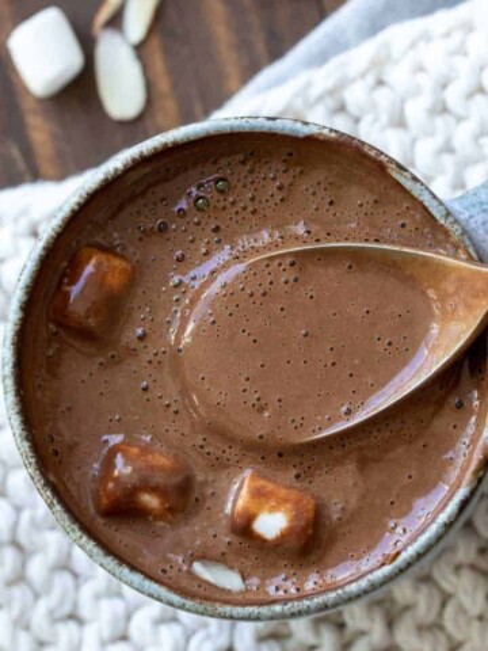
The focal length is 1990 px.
<question>how far away is the marshmallow on table at <46, 52> from the camera in this shot
(Unit: cm) Just the number.</question>
<answer>42.4</answer>
<question>Depth-wise, pixel <86, 153> or pixel <145, 440>: which comes first?</question>
<answer>pixel <145, 440></answer>
<question>Straight-line distance, pixel <75, 490> to the marshmallow on table at <46, 52>? (Unit: cm) Just the number.</question>
<answer>10.9</answer>
<question>How far into the scene is the toasted marshmallow at <143, 483>, counting from the camera? (Unit: cm) Just the number.</question>
<answer>35.5</answer>
<question>Find the distance between the toasted marshmallow at <143, 483> and pixel <277, 471>. (Unit: cm) Just the number.</question>
<answer>2.4</answer>
<question>Estimate the camera's range to pixel <75, 490>. (Unit: cm) Just the number.</question>
<answer>36.0</answer>
